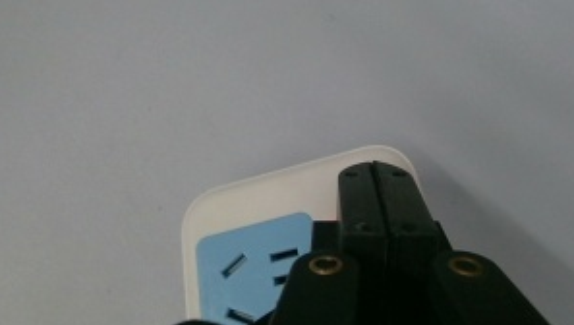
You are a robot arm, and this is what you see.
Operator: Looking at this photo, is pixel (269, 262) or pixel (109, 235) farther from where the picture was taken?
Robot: Pixel (109, 235) is the farther one.
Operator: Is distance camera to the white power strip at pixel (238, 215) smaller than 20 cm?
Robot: yes
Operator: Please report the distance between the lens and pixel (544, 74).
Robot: 14.3 cm.
